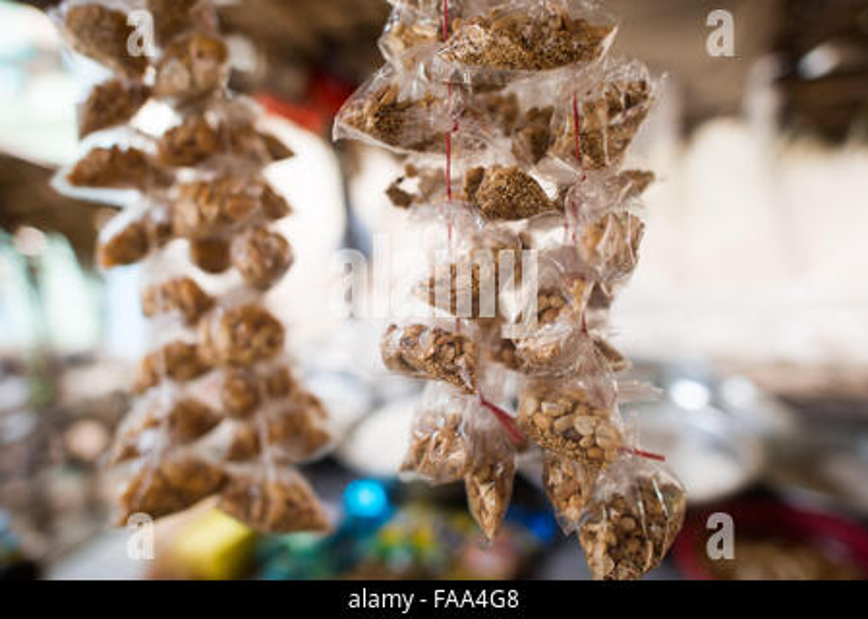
is the spot at pixel x=171, y=484 nearer to camera compared to the spot at pixel x=600, y=235
Answer yes or no. no
Depth to the roasted nut snack at x=633, y=527, please. Report lengths in cm. Round it. Leave out the unit. 31
Camera distance of the transparent plastic wrapper at x=490, y=472 in cm? Round it. Leave out the unit. 33
Let me know whether the spot at pixel x=457, y=227 is farther from the camera than 50 cm. Answer yes or no. no
Let me know the depth of the spot at pixel x=256, y=258. Report lengths in cm. Round it. Leave out the unit. 39
